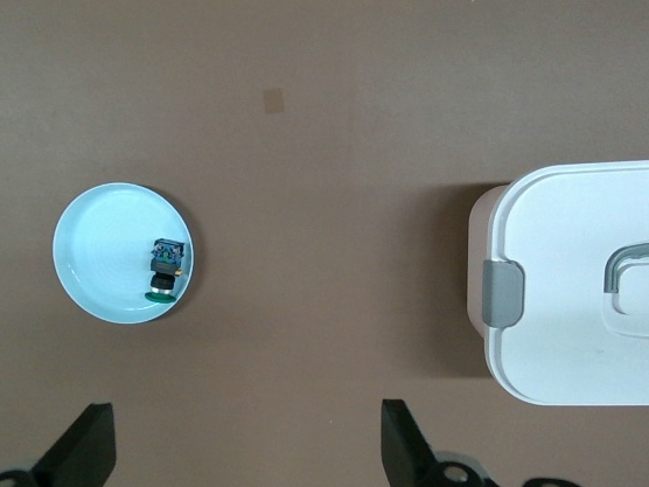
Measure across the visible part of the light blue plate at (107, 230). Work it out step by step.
Real span ≈ 18.4 cm
Edges: (123, 183), (123, 322)
Span in pixels = 322 - 183 = 139 px
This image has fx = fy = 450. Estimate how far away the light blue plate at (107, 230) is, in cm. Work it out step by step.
Depth = focal length × real span / span in pixels = 450 × 18.4 / 139 = 59.6 cm
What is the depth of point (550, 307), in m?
0.428
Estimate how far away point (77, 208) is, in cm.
58.8
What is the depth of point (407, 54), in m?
0.553
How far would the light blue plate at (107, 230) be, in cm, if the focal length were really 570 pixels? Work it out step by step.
Depth = focal length × real span / span in pixels = 570 × 18.4 / 139 = 75.5 cm
